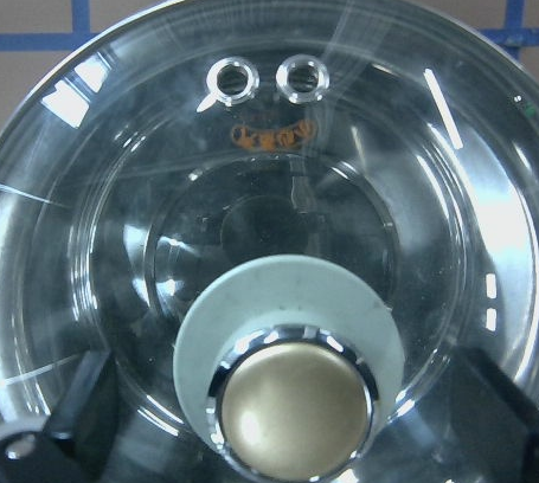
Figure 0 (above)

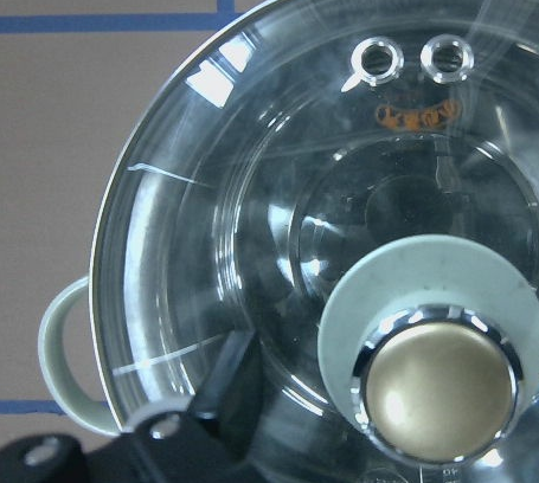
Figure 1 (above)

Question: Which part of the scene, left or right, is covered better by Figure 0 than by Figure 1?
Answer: Right.

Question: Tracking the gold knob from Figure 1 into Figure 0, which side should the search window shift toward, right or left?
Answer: Left.

